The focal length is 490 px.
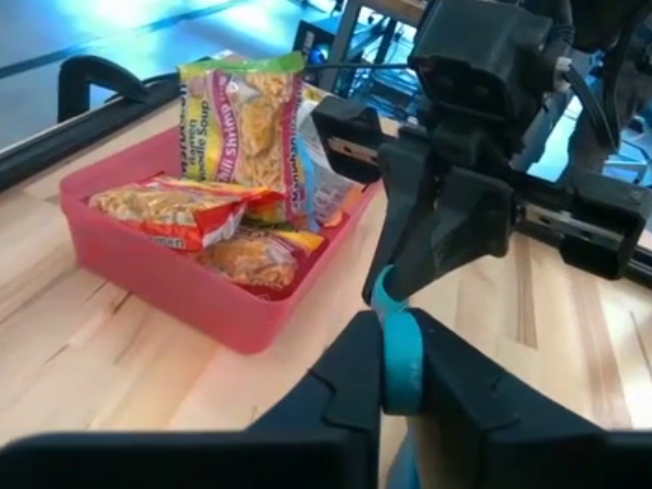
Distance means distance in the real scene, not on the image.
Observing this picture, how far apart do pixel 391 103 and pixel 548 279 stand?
2335 mm

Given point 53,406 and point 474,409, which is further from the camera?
point 53,406

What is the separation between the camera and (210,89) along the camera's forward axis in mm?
401

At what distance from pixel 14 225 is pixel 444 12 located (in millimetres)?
360

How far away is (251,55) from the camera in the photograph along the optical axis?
312.2 centimetres

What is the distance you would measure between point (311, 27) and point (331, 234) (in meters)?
2.13

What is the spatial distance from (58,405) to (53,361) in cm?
3.3

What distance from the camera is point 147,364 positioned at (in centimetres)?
33.5

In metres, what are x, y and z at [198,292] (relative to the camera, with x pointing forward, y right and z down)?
(0.339, -0.087, 0.033)

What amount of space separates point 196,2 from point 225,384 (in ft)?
12.55

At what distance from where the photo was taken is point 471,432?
60 millimetres

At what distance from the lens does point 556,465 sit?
0.134 feet

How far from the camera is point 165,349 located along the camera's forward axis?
1.142 feet

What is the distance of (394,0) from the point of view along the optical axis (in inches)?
67.71

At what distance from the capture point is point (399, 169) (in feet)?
0.82

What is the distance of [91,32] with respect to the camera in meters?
2.71

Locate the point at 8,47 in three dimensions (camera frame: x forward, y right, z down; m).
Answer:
(2.344, -1.481, -0.921)

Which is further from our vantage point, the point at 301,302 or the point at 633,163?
the point at 633,163

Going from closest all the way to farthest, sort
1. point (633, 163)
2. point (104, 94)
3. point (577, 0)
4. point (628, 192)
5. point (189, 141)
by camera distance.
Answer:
point (628, 192) < point (577, 0) < point (189, 141) < point (104, 94) < point (633, 163)

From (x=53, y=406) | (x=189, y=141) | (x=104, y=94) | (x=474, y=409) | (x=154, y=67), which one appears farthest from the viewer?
(x=154, y=67)

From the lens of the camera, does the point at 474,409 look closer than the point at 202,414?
Yes

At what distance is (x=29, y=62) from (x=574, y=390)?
8.628 ft

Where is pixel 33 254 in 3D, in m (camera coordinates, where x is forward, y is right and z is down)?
(0.380, -0.221, 0.007)
